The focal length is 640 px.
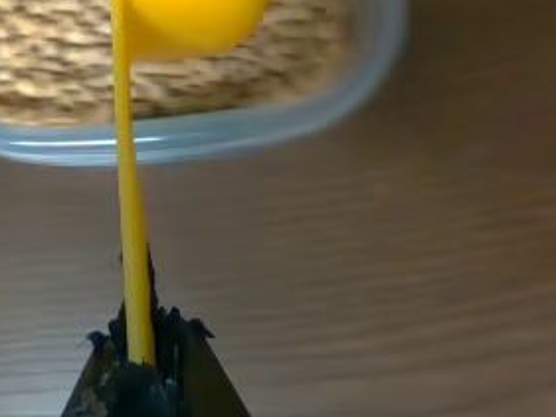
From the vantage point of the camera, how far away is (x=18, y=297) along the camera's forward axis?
0.863 feet

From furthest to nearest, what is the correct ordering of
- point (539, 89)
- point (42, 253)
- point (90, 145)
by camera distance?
1. point (539, 89)
2. point (42, 253)
3. point (90, 145)

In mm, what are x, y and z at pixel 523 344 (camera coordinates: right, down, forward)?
(92, 52, 281)

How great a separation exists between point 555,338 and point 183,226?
0.150 meters

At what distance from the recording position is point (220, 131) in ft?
0.668

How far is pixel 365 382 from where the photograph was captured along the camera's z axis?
27.5 centimetres

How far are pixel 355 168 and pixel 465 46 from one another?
2.69 inches

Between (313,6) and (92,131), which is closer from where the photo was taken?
(92,131)

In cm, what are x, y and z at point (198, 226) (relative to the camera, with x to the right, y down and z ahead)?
(-3.4, 0.7, 27.0)

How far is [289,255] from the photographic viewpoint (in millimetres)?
273

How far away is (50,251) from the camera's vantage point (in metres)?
0.264

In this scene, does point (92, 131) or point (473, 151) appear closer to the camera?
point (92, 131)

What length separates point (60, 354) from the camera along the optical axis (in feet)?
0.867

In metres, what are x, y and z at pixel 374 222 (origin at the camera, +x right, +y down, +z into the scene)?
(0.037, 0.005, 0.277)

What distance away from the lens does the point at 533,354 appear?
0.923ft

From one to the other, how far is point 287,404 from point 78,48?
0.163m

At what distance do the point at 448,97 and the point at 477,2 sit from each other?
0.138ft

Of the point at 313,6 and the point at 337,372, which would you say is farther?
the point at 337,372

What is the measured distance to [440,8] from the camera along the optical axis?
0.282 metres

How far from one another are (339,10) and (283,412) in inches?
6.22

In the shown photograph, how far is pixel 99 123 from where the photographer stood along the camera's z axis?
0.203m

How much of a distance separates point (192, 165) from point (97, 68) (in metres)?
0.066

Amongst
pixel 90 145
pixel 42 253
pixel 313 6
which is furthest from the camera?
pixel 42 253
